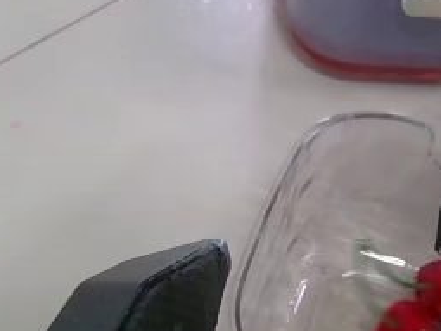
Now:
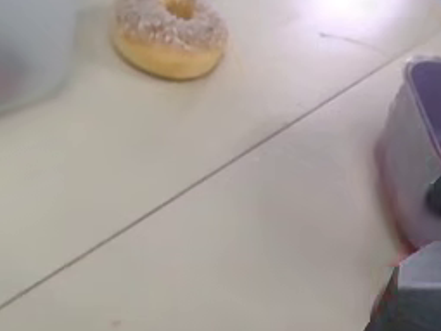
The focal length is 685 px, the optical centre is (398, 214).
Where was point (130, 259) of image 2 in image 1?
[22, 77]
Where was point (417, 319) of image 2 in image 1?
on the gripper
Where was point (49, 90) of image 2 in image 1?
out of view
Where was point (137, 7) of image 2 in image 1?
out of view
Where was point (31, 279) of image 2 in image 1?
out of view
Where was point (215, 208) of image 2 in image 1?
[106, 34]
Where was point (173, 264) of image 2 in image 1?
[67, 79]
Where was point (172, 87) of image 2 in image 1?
out of view
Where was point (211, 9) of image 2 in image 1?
out of view
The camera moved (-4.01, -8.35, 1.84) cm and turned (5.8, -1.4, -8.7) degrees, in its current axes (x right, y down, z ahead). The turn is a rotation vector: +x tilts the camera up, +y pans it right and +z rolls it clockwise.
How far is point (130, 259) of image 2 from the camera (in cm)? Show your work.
Match in image 1: (22, 77)
Lens distortion: too large to triangulate
Depth by eye ≈ 33.3 cm
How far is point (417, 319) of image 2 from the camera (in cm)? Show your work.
Match in image 1: it moves with the camera, so can't triangulate
Depth by eye ≈ 7.2 cm
